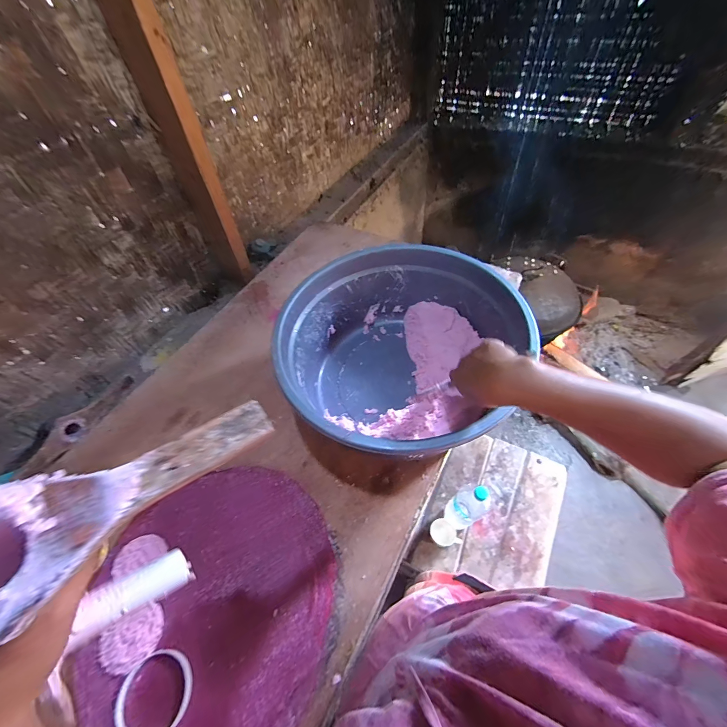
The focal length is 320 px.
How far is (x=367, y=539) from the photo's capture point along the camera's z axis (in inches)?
19.95

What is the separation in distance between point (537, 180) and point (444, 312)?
1.33 m

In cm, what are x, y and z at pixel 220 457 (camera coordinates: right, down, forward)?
(-8.5, 5.6, 19.3)

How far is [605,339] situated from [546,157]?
0.99m

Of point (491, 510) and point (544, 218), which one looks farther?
point (544, 218)

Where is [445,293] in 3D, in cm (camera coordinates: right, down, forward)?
(17.2, -14.5, 67.0)

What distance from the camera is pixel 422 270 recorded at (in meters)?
0.65

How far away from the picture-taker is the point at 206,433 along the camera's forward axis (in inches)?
7.76

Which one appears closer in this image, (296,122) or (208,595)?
(208,595)

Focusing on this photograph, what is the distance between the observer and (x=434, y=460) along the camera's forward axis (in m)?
0.56

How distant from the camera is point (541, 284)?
1.46 metres

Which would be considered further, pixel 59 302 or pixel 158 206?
pixel 158 206

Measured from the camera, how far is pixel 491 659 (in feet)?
0.82

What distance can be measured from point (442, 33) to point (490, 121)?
1.386 ft

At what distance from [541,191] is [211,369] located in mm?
1692

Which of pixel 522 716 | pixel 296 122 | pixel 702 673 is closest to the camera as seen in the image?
pixel 702 673

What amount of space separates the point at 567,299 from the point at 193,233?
1.51 meters

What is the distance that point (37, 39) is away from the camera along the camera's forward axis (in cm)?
52.1

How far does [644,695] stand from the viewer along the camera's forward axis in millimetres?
186

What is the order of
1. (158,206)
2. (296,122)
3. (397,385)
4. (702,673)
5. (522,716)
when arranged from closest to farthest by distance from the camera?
(702,673) < (522,716) < (397,385) < (158,206) < (296,122)

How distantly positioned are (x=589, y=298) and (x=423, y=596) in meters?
1.69

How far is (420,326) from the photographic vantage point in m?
0.68

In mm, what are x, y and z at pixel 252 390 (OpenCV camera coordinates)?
(-236, 58, 691)
